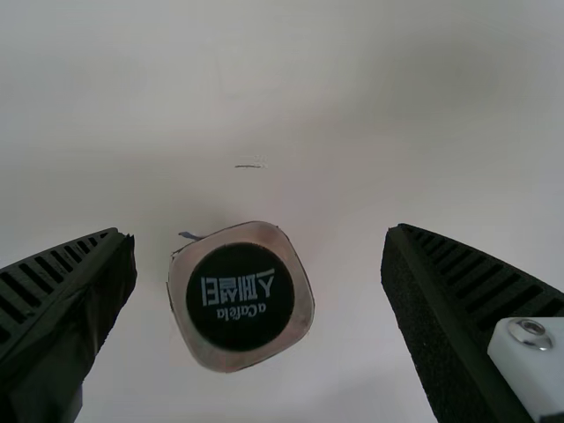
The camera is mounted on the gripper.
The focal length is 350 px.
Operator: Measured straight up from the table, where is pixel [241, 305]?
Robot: Pixel [241, 305] is 16.3cm above the table.
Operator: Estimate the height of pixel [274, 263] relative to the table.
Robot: Pixel [274, 263] is 16.2cm above the table.
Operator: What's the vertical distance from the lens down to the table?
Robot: The camera is 28.9cm above the table.
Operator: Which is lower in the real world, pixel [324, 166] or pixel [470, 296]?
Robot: The one that's lower is pixel [324, 166].
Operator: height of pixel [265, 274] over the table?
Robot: Pixel [265, 274] is 16.3cm above the table.
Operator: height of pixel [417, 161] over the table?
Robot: Relative to the table, the height of pixel [417, 161] is 0.0cm.
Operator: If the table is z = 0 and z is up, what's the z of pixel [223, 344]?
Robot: Measured up from the table, pixel [223, 344] is at 16.3cm.
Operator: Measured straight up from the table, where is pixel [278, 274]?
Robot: Measured up from the table, pixel [278, 274] is at 16.2cm.
